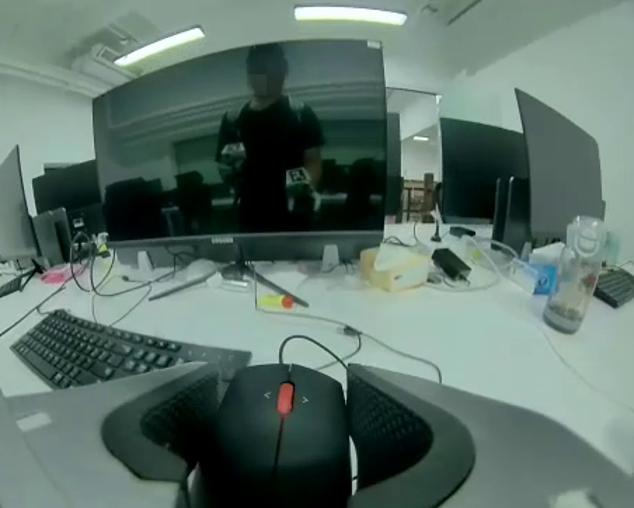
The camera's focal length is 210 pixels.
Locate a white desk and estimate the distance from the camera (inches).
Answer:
(x=469, y=347), 10.0 inches
